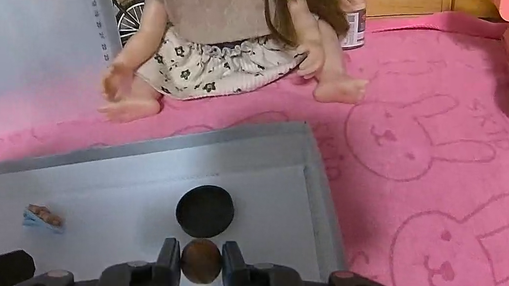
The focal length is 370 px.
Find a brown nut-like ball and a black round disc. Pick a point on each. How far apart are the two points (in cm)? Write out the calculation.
Brown nut-like ball: pixel (199, 263), depth ≈ 12.8 cm
Black round disc: pixel (205, 210), depth ≈ 21.0 cm
Offset in the image plane ≈ 0.9 cm
Depth offset = 21.0 - 12.8 = 8.2 cm
Straight-line distance = √(offset in the image plane² + depth offset²) = √(0.9² + 8.2²) = 8.2 cm
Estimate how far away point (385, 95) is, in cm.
25.3
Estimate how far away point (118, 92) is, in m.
0.296
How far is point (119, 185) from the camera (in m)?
0.240
